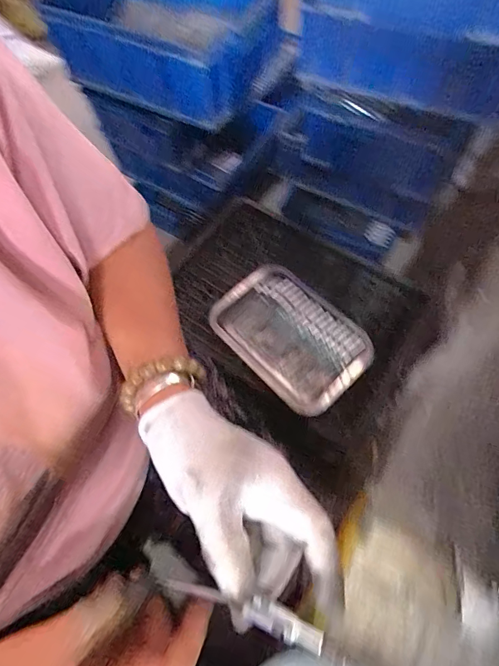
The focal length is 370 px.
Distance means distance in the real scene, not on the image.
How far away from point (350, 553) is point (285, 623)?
0.204ft

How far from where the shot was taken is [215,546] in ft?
0.731

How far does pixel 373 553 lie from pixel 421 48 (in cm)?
72.1

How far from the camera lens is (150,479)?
0.389 metres

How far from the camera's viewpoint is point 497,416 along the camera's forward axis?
0.293 m

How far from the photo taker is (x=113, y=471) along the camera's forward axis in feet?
1.203

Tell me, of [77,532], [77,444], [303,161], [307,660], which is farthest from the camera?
[303,161]

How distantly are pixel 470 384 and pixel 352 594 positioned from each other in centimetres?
17.5

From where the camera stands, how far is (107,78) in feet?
2.390

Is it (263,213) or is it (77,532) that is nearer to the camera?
(77,532)

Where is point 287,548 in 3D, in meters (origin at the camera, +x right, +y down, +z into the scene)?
(0.024, 0.136, 0.245)

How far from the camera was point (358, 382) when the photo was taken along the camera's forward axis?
0.630 metres

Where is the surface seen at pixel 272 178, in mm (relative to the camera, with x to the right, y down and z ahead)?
(65, -434, 1021)

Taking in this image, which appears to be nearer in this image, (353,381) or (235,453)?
(235,453)

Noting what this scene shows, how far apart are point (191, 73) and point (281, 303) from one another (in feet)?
1.430

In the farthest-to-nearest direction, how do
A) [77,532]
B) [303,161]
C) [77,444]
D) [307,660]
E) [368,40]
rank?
1. [303,161]
2. [368,40]
3. [77,532]
4. [77,444]
5. [307,660]

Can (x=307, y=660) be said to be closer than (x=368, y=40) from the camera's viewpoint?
Yes

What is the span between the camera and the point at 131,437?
1.238 ft

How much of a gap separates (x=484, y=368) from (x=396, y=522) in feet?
0.457

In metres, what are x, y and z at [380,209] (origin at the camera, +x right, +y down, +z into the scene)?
(0.325, -0.308, 0.909)

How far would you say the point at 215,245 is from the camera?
79.4 centimetres

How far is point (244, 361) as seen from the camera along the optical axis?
0.645 meters

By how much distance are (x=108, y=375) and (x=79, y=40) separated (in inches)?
28.68
